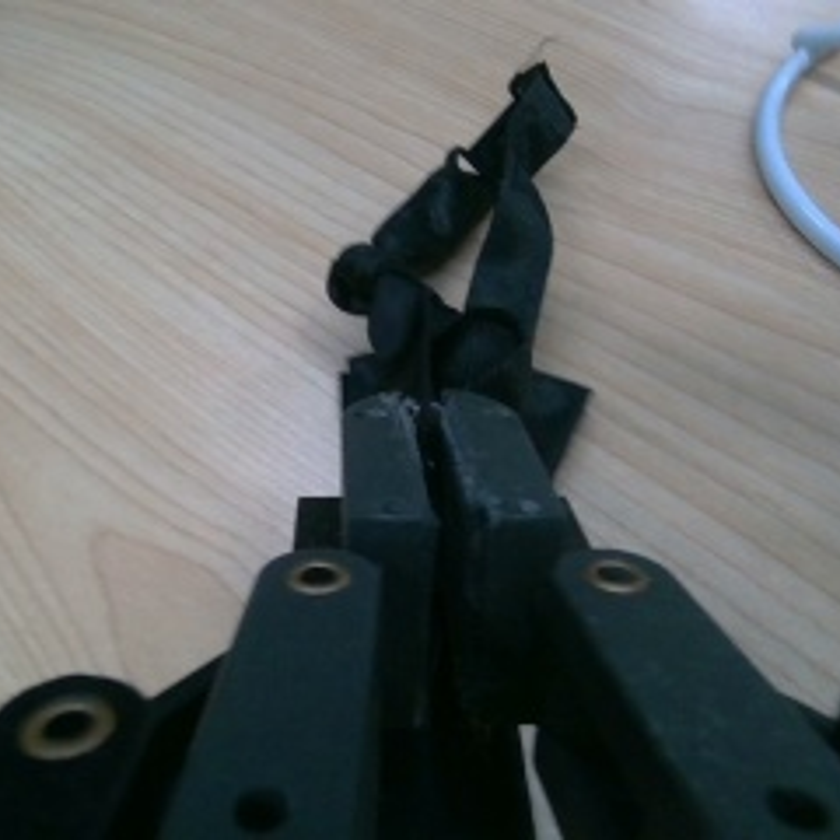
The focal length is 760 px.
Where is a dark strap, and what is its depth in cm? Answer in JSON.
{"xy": [449, 348], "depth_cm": 13.2}
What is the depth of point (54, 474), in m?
0.150
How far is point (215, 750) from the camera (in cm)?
5.1
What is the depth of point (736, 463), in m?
0.134
